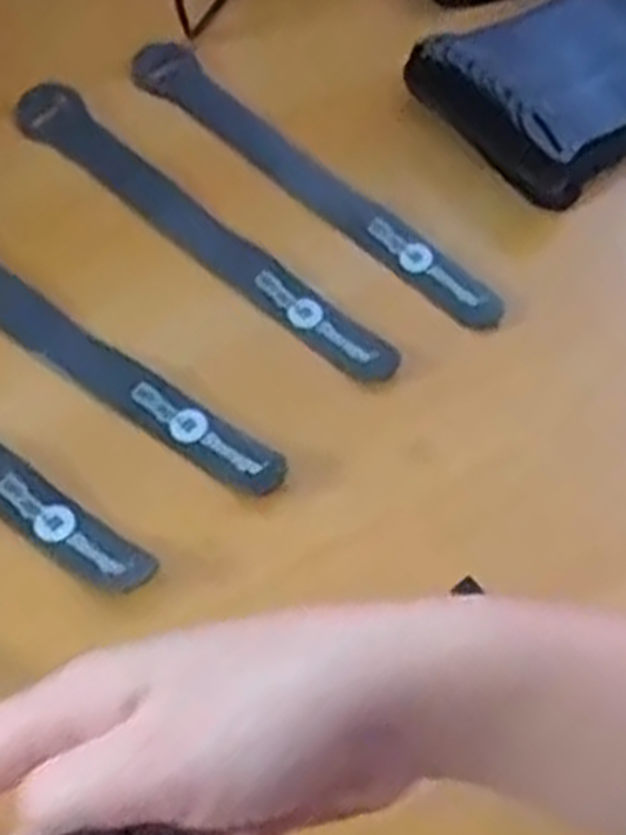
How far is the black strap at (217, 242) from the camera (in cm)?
48.5
